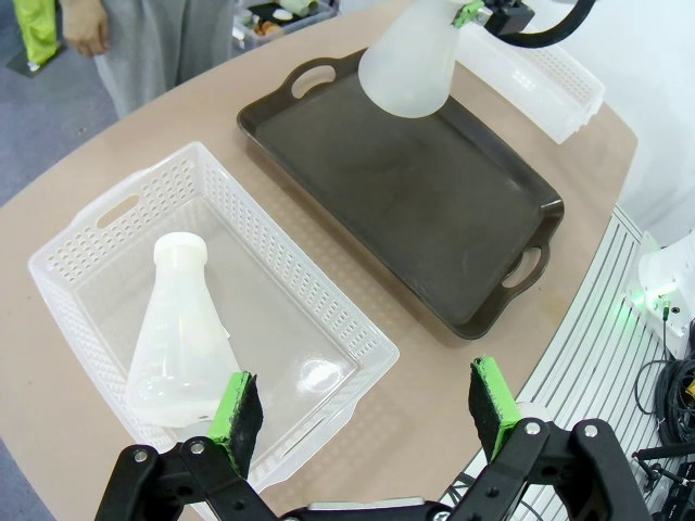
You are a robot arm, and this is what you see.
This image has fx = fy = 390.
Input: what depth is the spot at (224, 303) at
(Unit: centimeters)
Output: Approximately 38.4 centimeters.
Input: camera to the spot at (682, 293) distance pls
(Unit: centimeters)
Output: Approximately 59.8 centimeters.
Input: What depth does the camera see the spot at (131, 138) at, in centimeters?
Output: 43.5 centimeters.
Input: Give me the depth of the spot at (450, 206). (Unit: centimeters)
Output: Looks like 48.4 centimeters.
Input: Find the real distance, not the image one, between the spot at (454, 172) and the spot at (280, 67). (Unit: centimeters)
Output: approx 29.7 centimeters
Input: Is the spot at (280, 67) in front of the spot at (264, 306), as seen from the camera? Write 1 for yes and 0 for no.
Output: 0
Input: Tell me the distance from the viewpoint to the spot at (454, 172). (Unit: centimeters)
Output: It's about 50.9 centimeters away.
